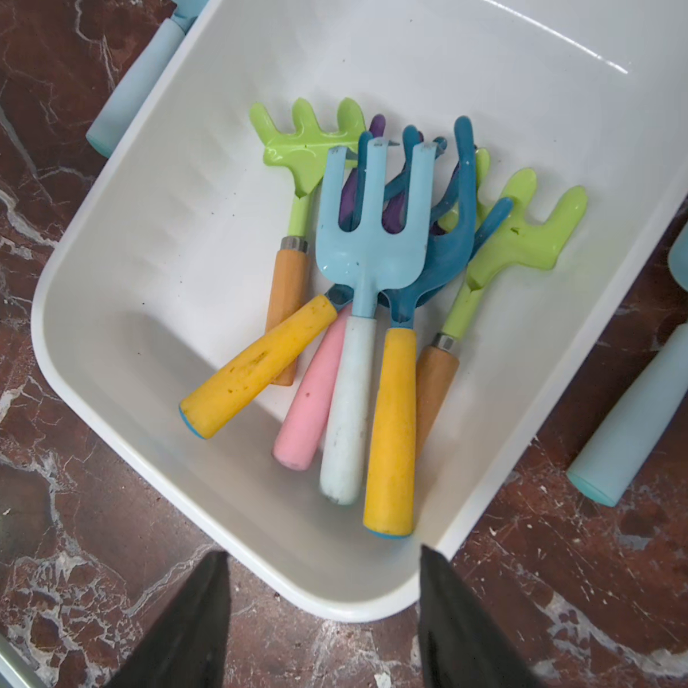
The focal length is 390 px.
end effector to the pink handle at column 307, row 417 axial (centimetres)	12.5
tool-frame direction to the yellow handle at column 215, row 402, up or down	down
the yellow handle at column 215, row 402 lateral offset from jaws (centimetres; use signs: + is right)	-5.8
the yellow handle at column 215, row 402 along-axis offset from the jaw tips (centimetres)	11.1
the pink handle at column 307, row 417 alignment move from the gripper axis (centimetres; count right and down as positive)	[-0.9, 4.9]
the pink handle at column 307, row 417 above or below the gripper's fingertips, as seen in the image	above
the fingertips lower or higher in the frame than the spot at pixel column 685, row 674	higher
